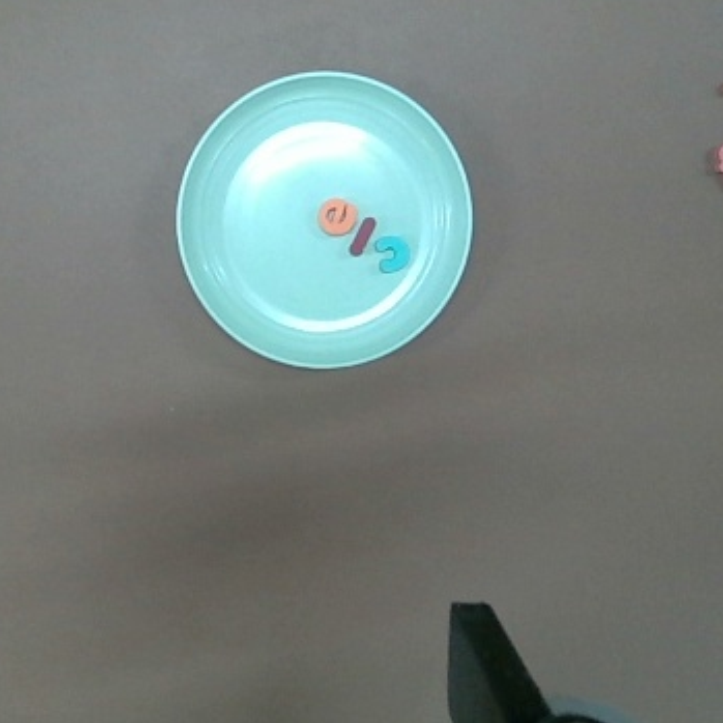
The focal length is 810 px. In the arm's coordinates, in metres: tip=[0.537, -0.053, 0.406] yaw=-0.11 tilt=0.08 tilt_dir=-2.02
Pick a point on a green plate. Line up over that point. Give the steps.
Green plate: pixel (315, 137)
Where the gripper would land: (265, 315)
Error right in the picture ≈ 0.038 m
Error up in the picture ≈ 0.120 m
Picture right, in the arm's axes = (cos(yaw), sin(yaw)) = (cos(-0.11), sin(-0.11)) = (0.994, -0.110)
Picture up, in the arm's axes = (-sin(yaw), cos(yaw)) = (0.110, 0.994)
Move = error right * picture right + error up * picture up = 0.038 * (0.994, -0.110) + 0.120 * (0.110, 0.994) = (0.051, 0.115) m
Target = tip + move = (0.537, -0.053) + (0.051, 0.115) = (0.588, 0.062) m
Length of the move = sqrt(0.051^2 + 0.115^2) = 0.126 m
Lined up to begin with (within 0.02 m)? 0.126 >= 0.02, so no
